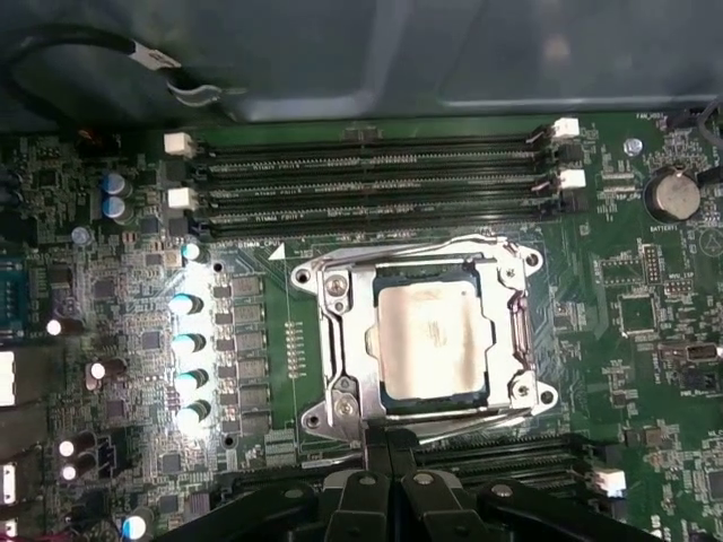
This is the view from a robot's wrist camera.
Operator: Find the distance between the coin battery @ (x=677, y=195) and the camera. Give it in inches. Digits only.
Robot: 7.4
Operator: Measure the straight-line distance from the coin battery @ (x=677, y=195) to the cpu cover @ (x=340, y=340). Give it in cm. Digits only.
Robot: 15.4
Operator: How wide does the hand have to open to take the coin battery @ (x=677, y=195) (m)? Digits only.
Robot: 0.023
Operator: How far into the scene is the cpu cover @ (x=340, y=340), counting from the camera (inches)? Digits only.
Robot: 6.7
